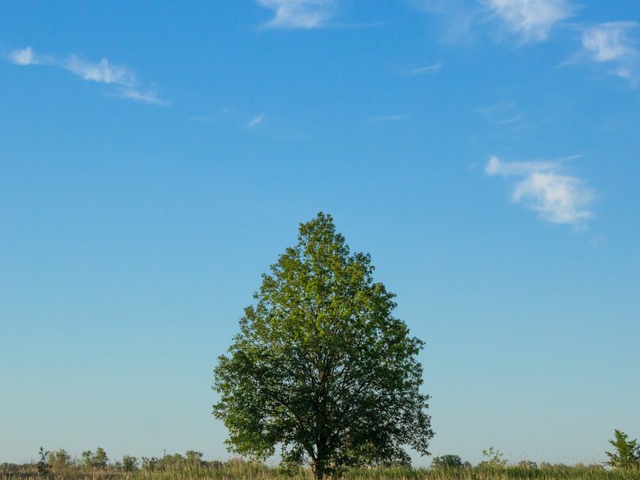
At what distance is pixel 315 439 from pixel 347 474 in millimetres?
7127

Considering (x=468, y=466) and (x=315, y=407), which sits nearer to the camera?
(x=315, y=407)

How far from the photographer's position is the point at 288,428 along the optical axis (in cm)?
2818

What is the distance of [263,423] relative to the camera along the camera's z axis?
28110 millimetres

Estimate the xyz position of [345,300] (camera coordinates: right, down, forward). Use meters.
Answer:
(1.04, 2.49, 29.35)

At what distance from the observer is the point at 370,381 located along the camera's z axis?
2901 centimetres

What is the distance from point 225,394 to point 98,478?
7.57 m

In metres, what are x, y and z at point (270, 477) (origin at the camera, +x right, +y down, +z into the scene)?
(-2.19, 10.59, 31.71)

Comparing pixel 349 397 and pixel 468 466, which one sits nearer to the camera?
pixel 349 397

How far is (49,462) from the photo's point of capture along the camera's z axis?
3543cm

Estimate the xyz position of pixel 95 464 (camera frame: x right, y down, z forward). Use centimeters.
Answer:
(-1249, 1256, 3966)

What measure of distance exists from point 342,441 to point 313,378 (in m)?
2.74

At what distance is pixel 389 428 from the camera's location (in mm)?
29187

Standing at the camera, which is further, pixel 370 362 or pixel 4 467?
pixel 4 467

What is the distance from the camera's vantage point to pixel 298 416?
92.8ft

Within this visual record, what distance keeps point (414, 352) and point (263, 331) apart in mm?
6306

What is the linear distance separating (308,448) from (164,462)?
609 inches

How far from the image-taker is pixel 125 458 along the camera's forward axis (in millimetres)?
39161

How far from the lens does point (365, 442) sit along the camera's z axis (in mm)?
28545

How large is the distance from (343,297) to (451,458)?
18.5 metres

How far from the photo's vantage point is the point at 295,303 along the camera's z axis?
29.9 metres
